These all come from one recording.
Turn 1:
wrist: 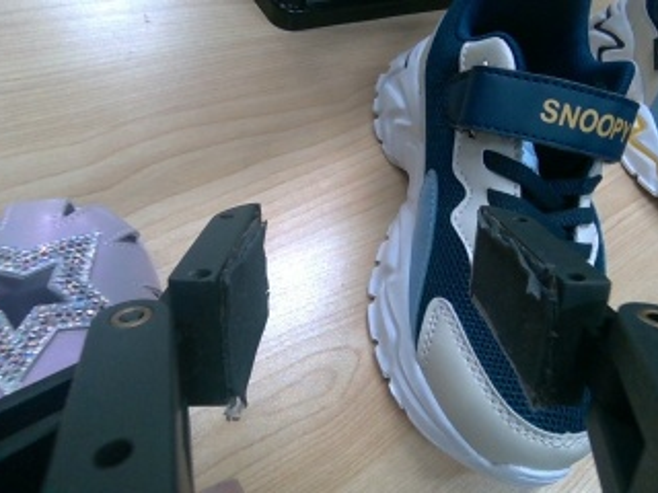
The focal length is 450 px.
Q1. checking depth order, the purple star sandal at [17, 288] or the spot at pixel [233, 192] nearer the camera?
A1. purple star sandal at [17, 288]

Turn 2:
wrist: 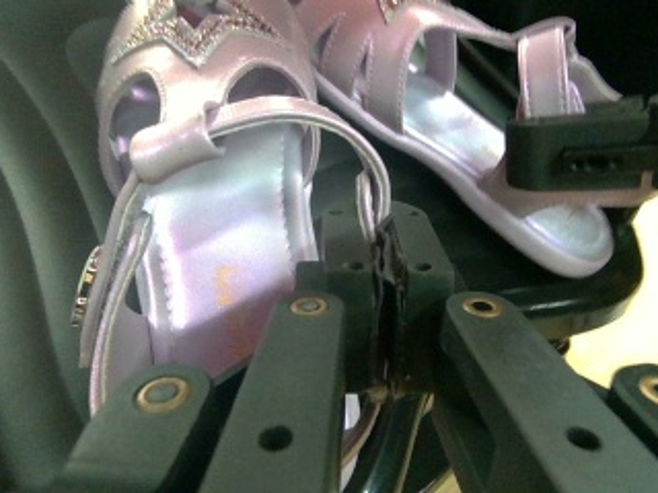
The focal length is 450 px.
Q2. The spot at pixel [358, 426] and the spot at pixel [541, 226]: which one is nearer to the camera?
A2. spot at pixel [358, 426]

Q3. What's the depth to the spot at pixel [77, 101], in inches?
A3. 6.5

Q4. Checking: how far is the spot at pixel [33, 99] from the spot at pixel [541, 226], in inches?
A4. 7.8

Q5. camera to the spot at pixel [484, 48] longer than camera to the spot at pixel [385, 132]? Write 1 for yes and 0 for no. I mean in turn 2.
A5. 1

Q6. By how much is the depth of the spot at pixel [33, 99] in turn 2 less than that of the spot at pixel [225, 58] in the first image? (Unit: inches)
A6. 3.3

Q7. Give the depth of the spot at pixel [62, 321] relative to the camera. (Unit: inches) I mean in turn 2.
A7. 5.2

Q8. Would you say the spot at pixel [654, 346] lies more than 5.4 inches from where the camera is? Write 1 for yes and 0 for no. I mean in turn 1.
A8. 0

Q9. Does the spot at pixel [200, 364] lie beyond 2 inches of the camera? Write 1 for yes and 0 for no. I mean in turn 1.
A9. 1

